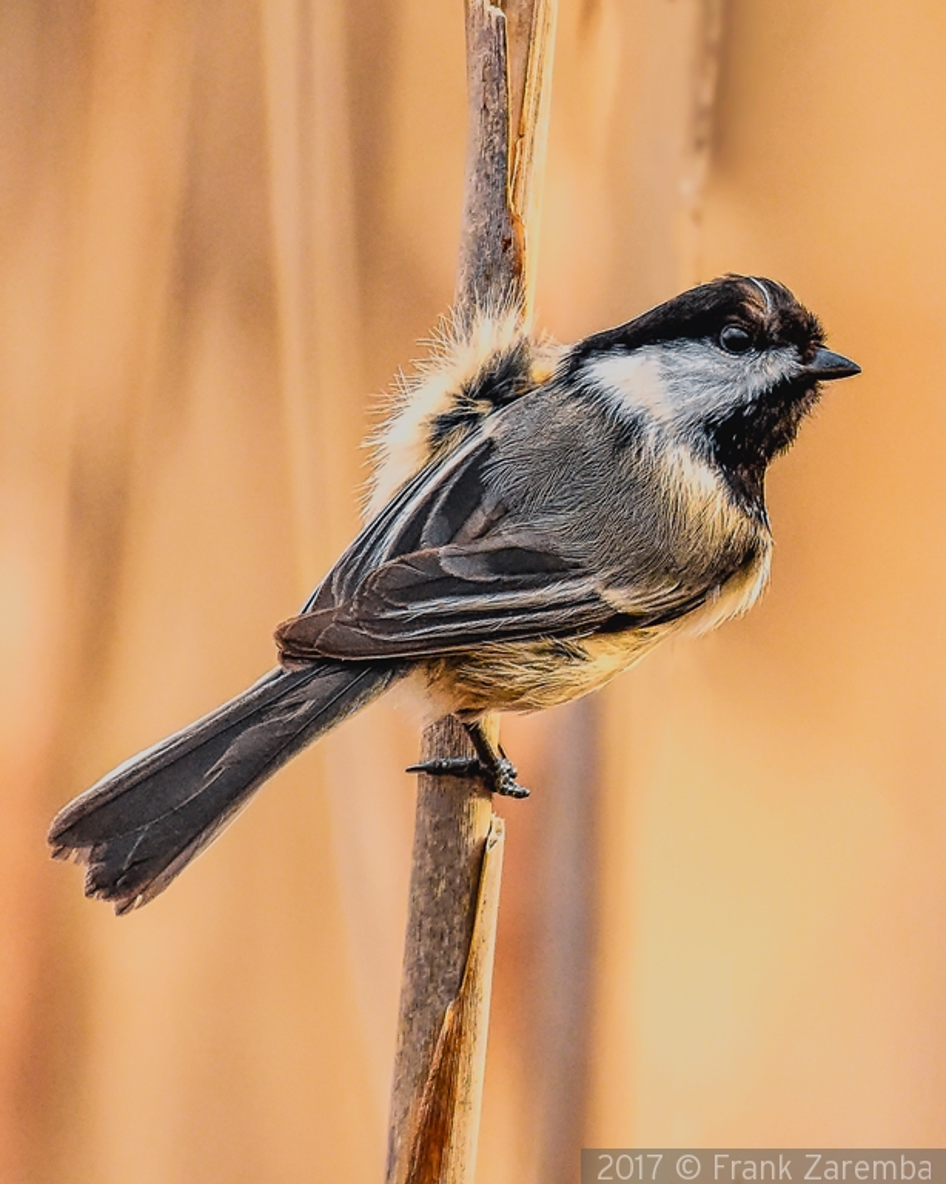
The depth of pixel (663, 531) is 208mm.
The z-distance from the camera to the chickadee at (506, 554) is 203mm.
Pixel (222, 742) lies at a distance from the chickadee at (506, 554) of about 43mm.
